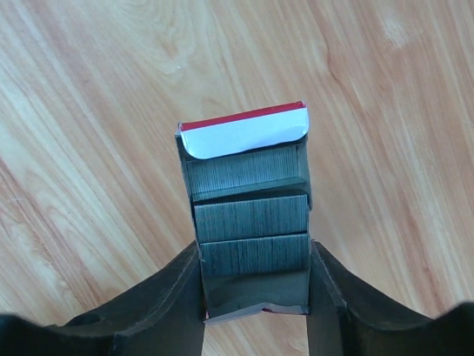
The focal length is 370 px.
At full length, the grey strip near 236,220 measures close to 35 mm.
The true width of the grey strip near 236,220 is 12 mm.
